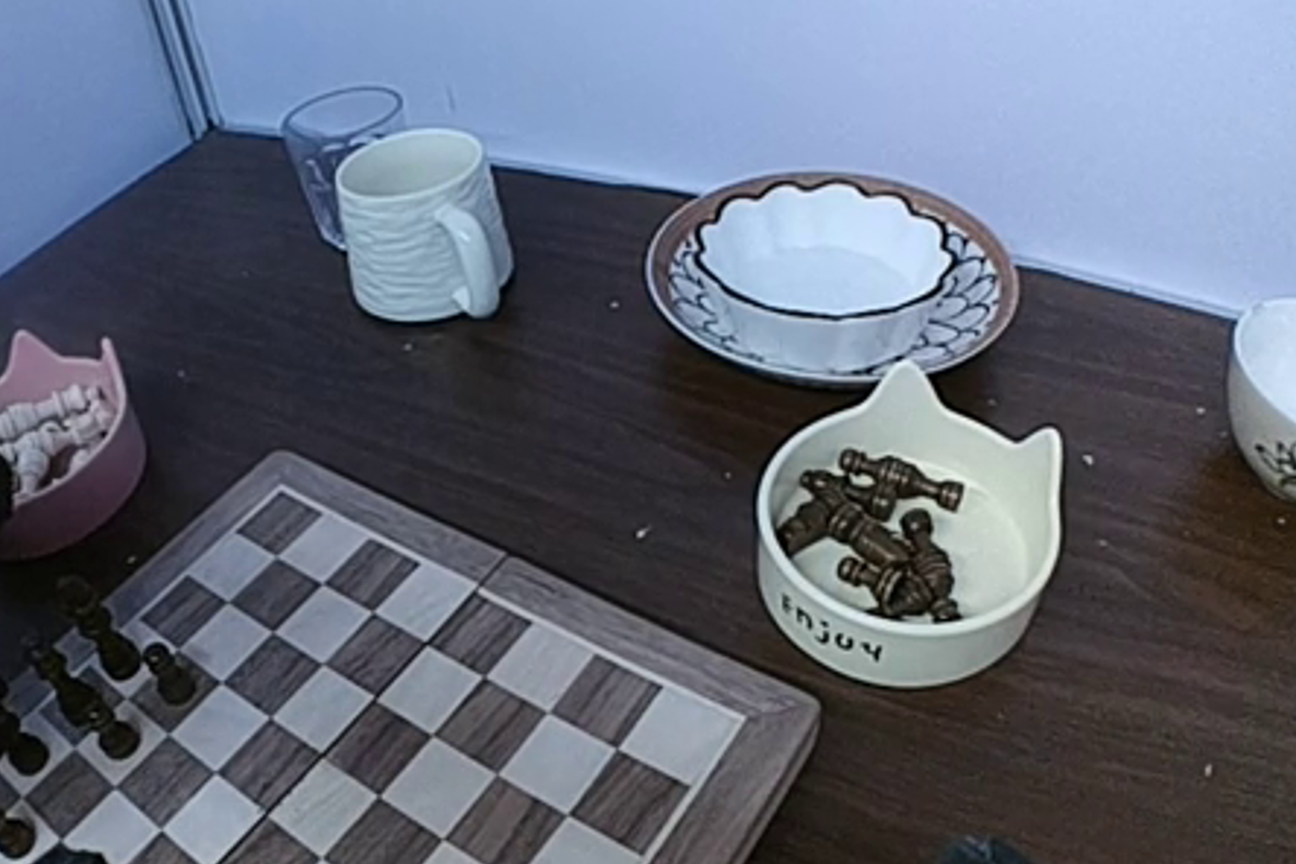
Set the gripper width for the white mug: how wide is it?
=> Around 0.090 meters.
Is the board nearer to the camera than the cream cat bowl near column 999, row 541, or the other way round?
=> The board.
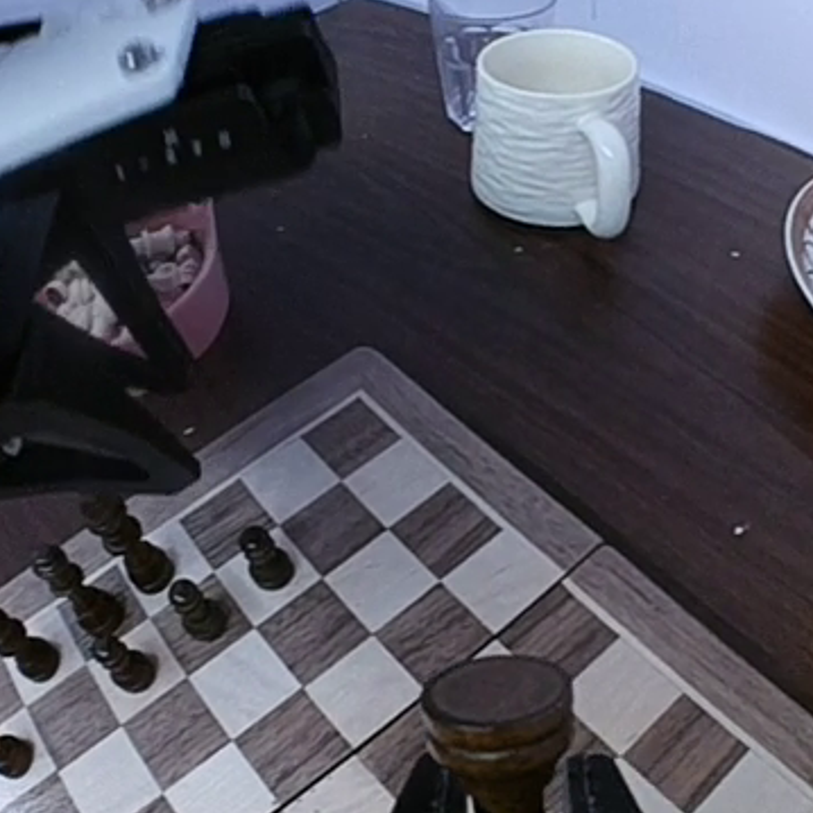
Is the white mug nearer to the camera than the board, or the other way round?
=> The board.
